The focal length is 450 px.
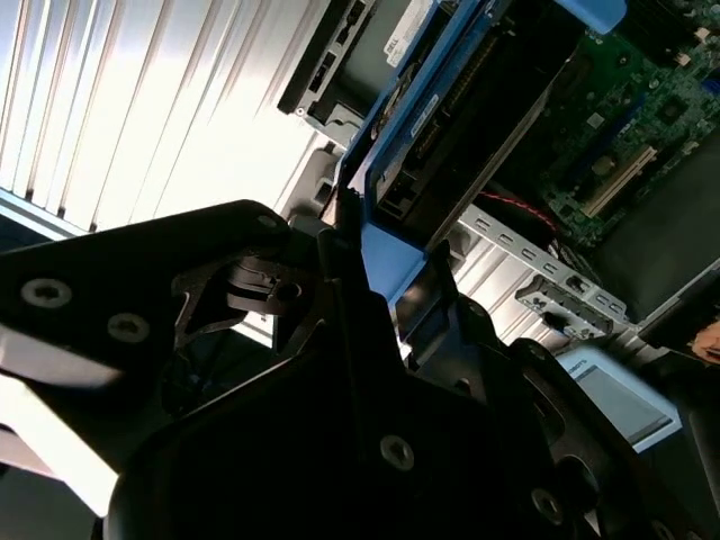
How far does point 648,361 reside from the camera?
59.3 centimetres

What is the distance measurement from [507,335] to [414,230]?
49.8 cm

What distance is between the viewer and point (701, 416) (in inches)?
21.31

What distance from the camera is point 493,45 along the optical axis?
4.71 inches

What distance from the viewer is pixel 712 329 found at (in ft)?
1.801

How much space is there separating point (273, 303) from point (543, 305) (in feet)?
1.143

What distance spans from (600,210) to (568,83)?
0.140 m

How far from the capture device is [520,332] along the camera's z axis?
584 millimetres

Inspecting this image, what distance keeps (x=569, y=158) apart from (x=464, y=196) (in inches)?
14.88

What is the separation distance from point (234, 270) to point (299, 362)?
3.2 cm

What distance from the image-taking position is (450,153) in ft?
0.423

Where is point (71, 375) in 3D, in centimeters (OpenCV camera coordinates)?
(-4.1, 1.5, 6.2)

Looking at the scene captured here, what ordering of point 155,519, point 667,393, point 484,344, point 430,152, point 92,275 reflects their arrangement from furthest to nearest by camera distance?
1. point 667,393
2. point 430,152
3. point 484,344
4. point 92,275
5. point 155,519

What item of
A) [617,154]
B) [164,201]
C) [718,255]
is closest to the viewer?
[718,255]

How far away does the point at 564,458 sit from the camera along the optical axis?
0.350 feet

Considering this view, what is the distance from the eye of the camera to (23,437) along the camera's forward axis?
67 mm

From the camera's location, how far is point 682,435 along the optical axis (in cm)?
59.2

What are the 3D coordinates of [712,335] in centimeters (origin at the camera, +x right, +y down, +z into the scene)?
(44.5, 8.5, 55.3)

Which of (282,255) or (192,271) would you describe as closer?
(192,271)

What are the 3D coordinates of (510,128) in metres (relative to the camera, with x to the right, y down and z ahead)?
(0.043, -0.039, 0.125)

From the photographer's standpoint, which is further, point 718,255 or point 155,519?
point 718,255

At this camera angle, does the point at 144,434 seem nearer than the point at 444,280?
Yes

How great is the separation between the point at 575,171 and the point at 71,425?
48.6 cm
